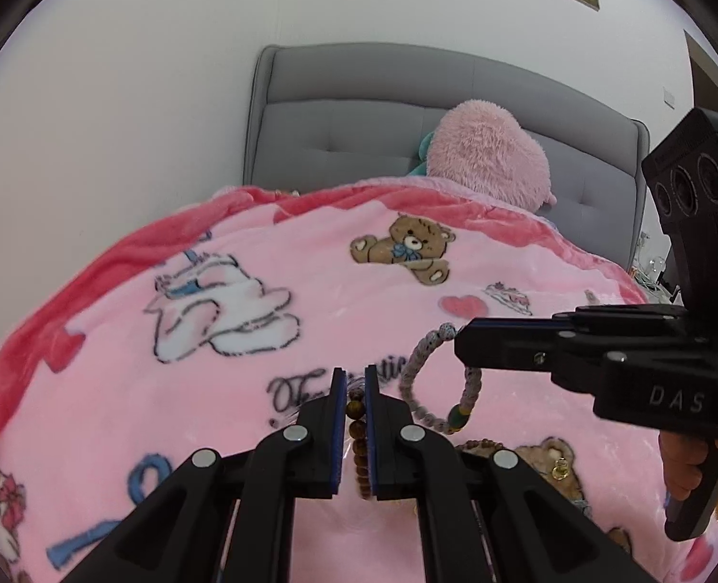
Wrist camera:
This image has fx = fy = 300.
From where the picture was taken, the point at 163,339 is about 29 centimeters away.
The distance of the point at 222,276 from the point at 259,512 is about 42 centimeters.
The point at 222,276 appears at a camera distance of 41 centimeters.
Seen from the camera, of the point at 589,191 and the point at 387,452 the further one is the point at 589,191.
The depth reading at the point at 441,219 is 63 centimeters.
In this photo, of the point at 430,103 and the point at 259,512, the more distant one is the point at 430,103.
